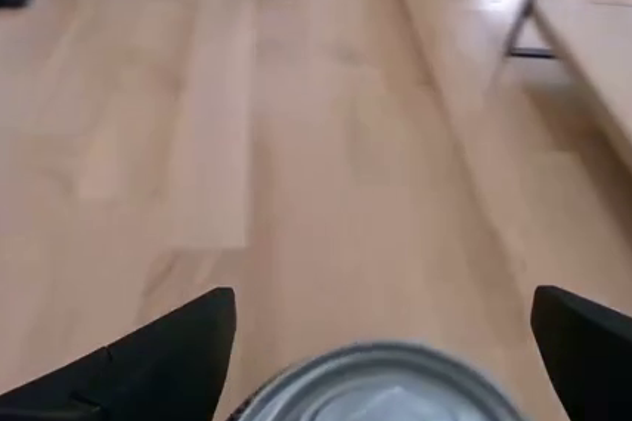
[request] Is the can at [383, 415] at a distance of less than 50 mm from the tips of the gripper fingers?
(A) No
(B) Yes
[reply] B
